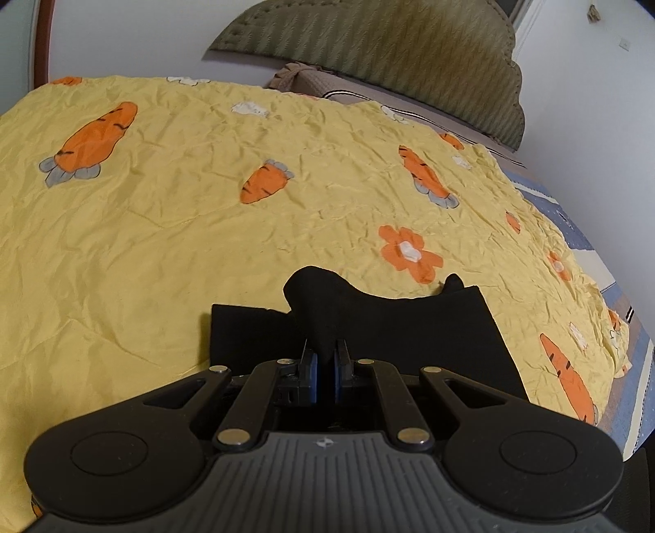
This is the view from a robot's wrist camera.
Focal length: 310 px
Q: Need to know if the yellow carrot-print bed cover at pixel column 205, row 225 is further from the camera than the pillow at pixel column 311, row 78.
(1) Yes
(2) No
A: (2) No
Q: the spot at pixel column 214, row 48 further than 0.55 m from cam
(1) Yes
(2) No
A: (1) Yes
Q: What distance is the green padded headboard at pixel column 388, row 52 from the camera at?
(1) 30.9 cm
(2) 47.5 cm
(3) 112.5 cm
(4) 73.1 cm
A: (3) 112.5 cm
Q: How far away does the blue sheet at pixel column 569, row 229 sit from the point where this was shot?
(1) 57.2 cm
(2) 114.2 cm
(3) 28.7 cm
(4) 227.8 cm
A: (2) 114.2 cm
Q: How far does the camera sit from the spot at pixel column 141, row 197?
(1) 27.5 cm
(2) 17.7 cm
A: (1) 27.5 cm
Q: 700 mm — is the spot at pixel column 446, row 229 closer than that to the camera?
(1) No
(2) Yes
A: (2) Yes
